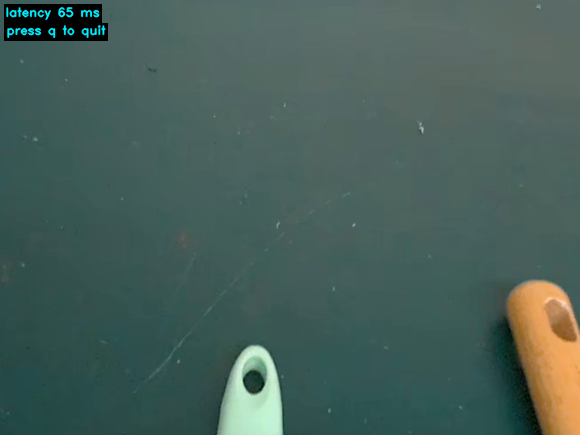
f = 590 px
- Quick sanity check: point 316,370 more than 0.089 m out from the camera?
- yes
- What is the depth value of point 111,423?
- 0.171 m
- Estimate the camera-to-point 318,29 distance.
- 0.336 m
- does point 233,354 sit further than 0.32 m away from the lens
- no
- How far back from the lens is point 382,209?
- 0.247 m
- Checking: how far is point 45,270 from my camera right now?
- 0.204 m
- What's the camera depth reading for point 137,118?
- 0.265 m
